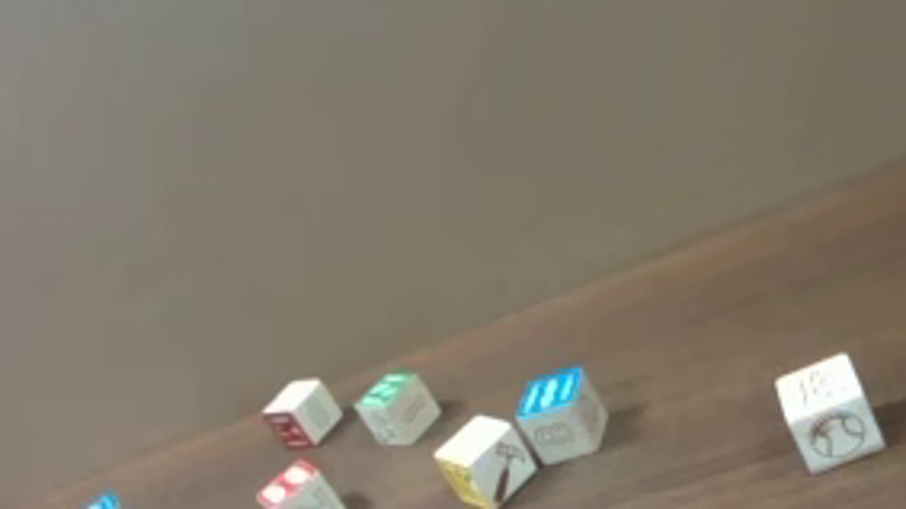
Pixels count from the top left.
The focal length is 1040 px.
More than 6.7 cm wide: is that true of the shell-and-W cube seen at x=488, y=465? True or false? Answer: false
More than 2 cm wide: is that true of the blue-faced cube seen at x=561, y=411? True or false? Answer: true
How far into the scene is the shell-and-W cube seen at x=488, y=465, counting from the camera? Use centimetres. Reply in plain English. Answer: Measured from the camera, the shell-and-W cube seen at x=488, y=465 is 47.4 cm away.
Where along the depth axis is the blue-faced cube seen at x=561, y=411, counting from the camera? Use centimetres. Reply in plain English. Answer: Judging by eye, the blue-faced cube seen at x=561, y=411 is 47.3 cm from the camera.
